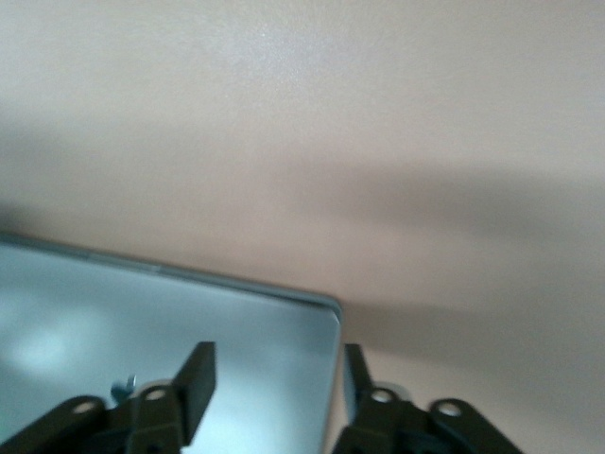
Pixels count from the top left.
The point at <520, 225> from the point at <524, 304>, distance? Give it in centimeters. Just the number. 4.9
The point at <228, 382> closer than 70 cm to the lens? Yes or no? yes
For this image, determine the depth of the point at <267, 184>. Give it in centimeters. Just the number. 22.7
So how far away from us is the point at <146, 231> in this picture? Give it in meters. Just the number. 0.252
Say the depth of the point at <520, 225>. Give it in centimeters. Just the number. 20.7
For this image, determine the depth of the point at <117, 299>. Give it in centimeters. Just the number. 25.9
